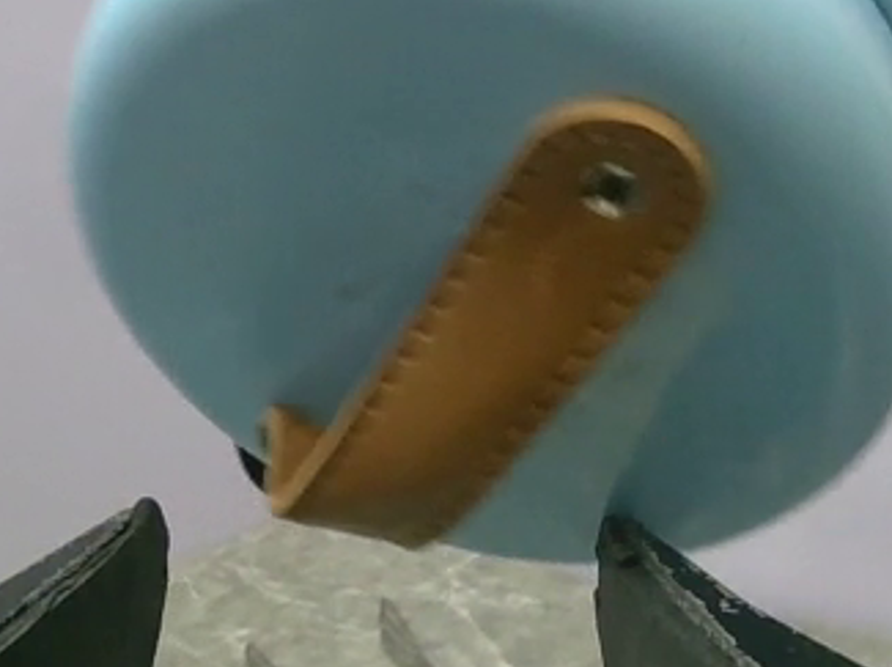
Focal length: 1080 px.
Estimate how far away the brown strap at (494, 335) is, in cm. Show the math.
Real size: about 1.9 cm
Edges: (437, 282), (564, 400)
Size in pixels = sqrt((564 - 437)^2 + (400 - 282)^2) = 173 px
Distance = focal length * real size / size in pixels = 1080 * 1.9 / 173 = 11.9 cm
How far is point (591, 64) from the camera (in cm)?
9.8
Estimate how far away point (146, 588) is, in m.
0.140
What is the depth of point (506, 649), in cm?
75.1
